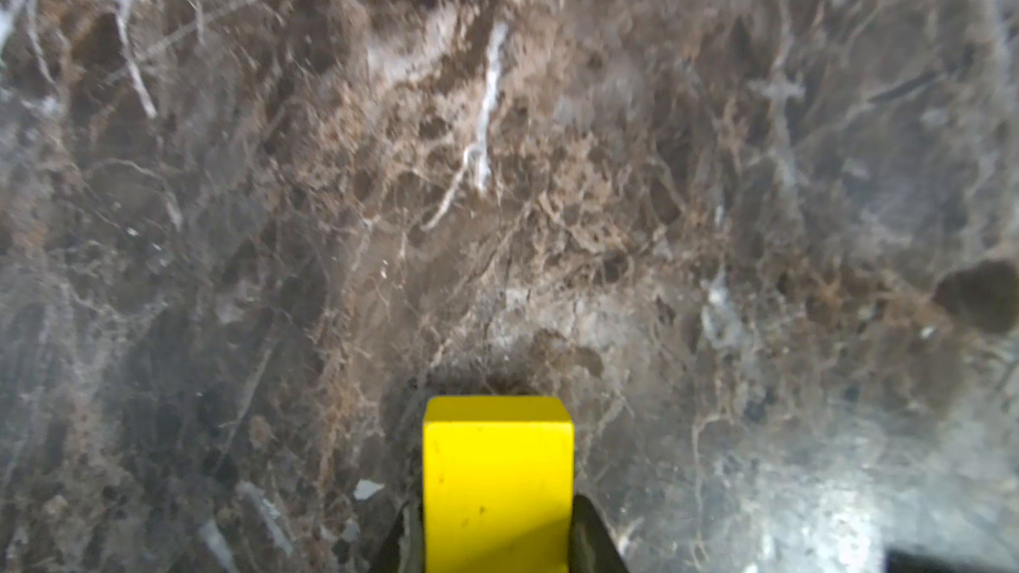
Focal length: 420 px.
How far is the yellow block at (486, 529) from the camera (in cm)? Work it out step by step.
Physical size ≈ 2.8 cm
Endpoints: (426, 529), (568, 529)
Size in pixels = 568 - 426 = 142 px
Distance = focal length · physical size / size in pixels = 420 · 2.8 / 142 = 8.3 cm
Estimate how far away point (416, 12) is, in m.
0.128
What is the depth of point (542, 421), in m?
0.082
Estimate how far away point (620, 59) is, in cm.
11.5
